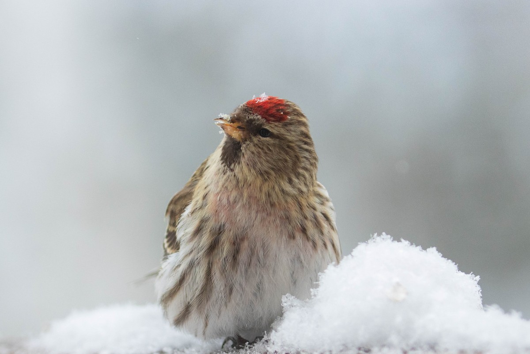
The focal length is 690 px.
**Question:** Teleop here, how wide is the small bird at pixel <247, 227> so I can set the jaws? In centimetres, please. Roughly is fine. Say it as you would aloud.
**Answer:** six centimetres

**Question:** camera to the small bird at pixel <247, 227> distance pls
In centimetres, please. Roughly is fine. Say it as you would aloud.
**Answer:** twenty-three centimetres

